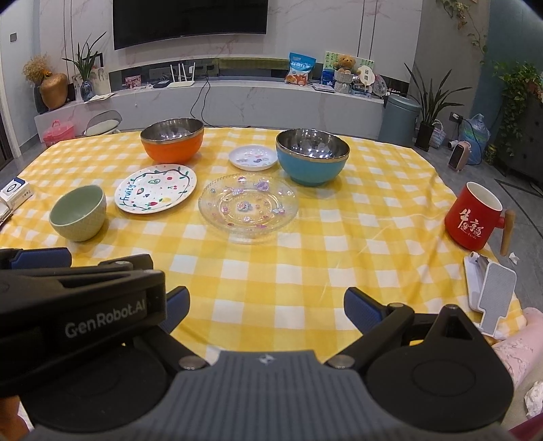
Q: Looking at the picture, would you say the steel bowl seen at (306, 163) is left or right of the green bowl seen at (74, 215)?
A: right
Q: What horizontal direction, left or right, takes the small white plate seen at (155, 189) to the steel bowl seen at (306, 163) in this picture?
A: right
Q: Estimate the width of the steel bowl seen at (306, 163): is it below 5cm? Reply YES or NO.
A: NO
